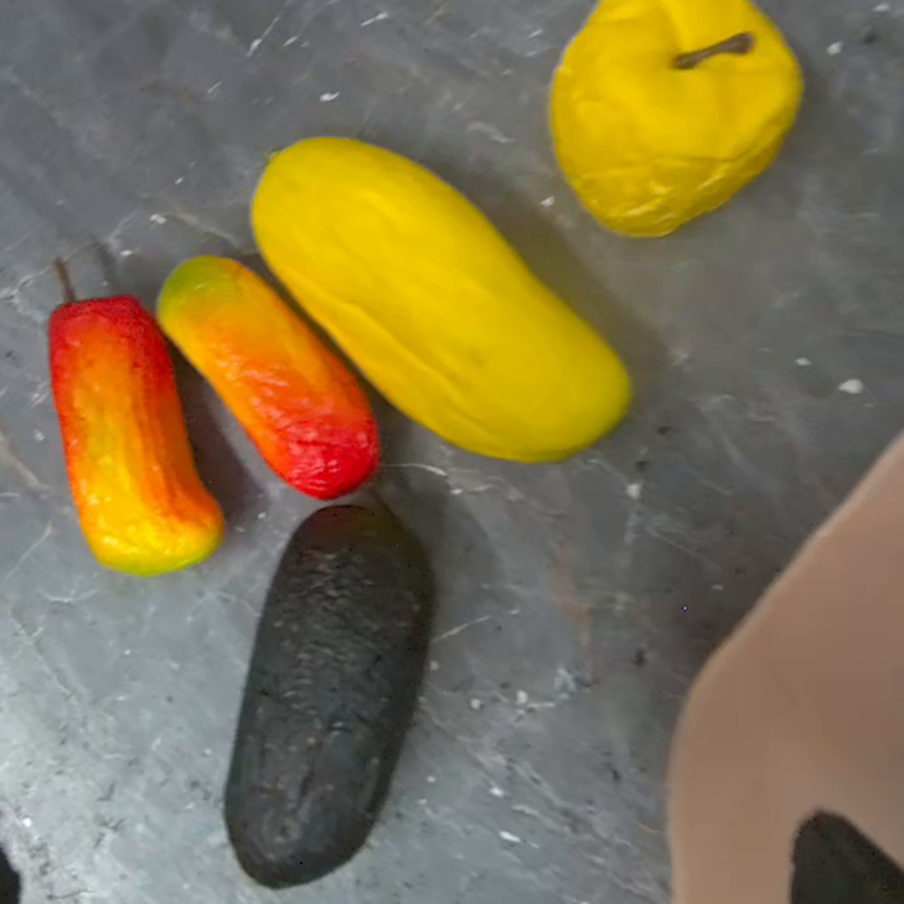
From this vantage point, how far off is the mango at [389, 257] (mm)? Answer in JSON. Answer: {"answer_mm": 231}
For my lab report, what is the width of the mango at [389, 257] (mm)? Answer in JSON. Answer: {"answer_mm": 54}
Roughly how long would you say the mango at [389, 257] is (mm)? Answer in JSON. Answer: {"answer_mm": 116}
